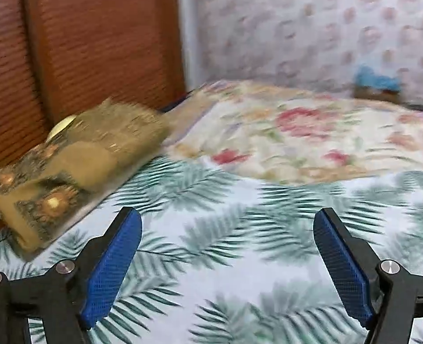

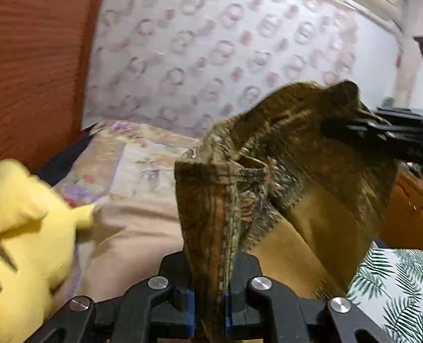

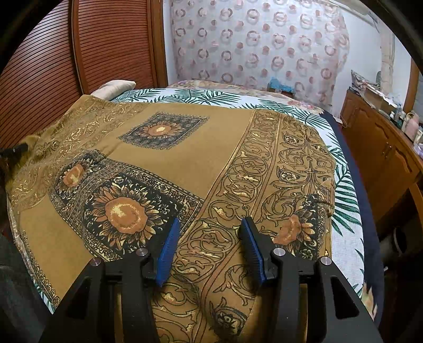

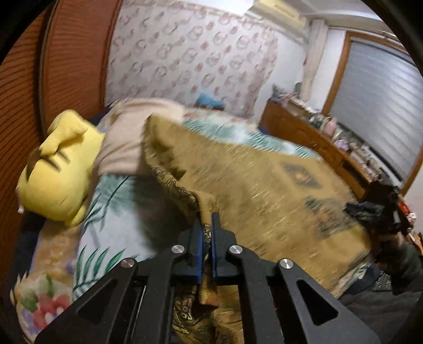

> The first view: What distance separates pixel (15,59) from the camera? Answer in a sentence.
The camera is 25.6 inches from pixel (15,59).
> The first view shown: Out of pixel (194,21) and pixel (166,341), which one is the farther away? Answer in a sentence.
The farther one is pixel (194,21).
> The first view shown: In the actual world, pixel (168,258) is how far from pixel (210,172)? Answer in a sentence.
It's about 5.9 inches.
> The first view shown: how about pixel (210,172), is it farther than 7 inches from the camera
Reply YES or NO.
YES
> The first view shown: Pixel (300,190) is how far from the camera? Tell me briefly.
13.5 inches or so.
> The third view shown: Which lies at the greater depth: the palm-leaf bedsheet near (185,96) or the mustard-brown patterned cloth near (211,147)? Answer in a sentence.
The more distant is the palm-leaf bedsheet.
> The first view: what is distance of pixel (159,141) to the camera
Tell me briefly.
17.4 inches.
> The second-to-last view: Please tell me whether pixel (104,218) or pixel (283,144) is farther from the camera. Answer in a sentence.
Pixel (283,144) is further.
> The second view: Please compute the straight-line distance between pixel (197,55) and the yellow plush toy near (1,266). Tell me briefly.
Somewhere around 74.4 inches.
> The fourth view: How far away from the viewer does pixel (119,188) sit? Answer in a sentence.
I'd estimate 7.5 inches.
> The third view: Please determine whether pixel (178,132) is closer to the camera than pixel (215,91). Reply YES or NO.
YES
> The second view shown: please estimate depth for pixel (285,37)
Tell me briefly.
Close to 71.4 inches.
